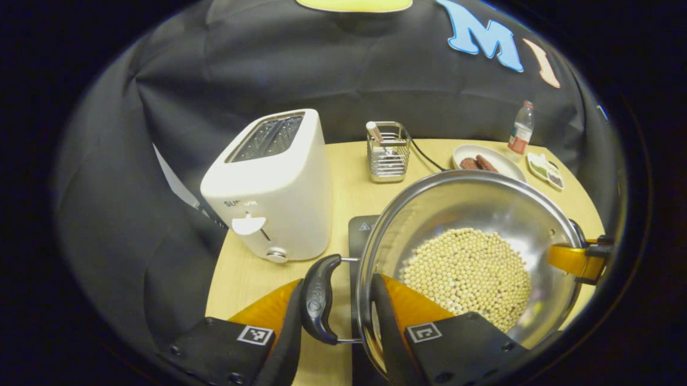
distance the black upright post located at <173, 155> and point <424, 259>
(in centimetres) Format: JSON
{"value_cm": null}

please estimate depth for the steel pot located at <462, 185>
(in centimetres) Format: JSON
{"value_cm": 19.6}

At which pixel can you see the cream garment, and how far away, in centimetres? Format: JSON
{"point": null, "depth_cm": null}

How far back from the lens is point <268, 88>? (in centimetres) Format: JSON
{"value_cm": 36.9}

